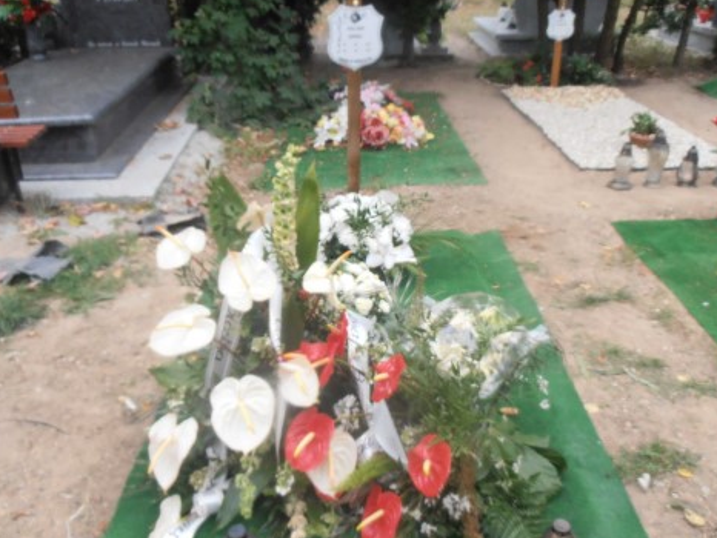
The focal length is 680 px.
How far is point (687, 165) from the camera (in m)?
3.81
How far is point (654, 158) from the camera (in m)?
3.79
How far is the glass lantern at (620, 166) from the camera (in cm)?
442.7
